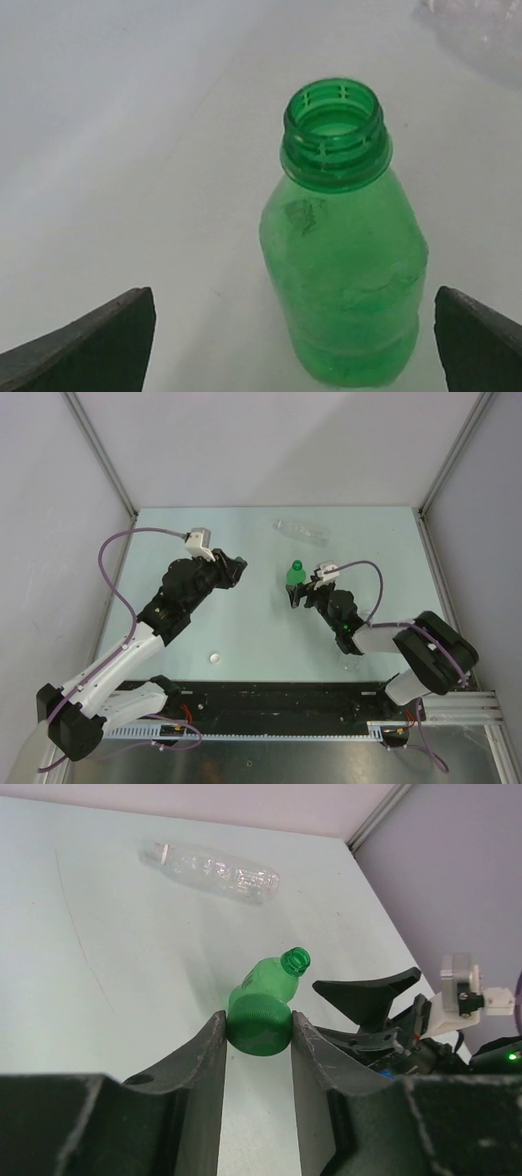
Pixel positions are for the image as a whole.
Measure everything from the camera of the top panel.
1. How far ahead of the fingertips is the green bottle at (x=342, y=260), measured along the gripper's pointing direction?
1.7 cm
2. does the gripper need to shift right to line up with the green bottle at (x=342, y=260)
Yes
